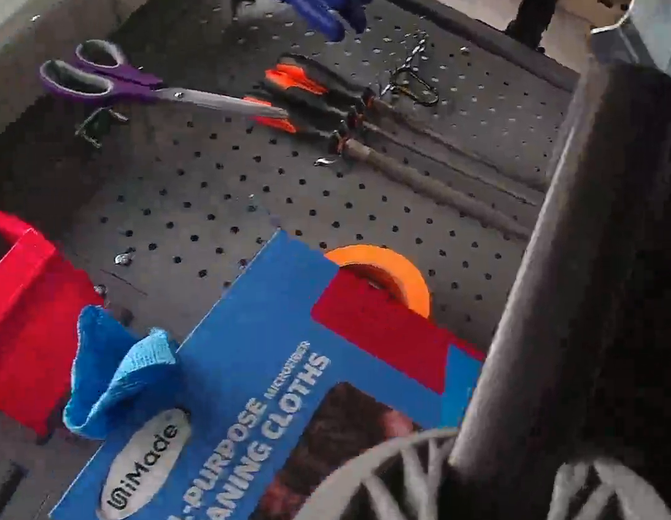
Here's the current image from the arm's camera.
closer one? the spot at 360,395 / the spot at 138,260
spot at 360,395
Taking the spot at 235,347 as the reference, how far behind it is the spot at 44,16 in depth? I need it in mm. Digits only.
512
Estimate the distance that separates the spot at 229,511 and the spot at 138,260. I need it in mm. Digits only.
323
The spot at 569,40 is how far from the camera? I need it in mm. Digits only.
897
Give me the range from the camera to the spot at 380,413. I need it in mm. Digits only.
302
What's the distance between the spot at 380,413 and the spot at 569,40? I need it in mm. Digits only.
813
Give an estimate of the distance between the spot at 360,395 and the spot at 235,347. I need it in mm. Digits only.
66
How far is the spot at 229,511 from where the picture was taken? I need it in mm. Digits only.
269
